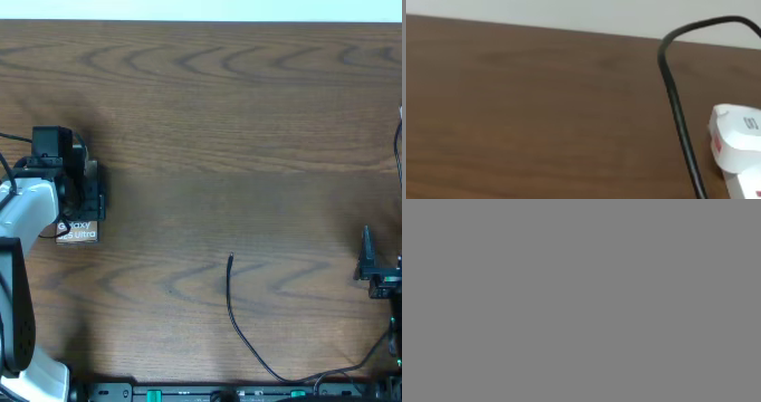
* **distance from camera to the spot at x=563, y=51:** 55.5 centimetres
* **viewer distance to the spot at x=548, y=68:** 50.9 centimetres
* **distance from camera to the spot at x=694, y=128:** 41.8 centimetres
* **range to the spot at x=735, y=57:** 55.7 centimetres
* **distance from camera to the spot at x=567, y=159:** 37.4 centimetres
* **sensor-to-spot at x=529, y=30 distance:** 60.4 centimetres
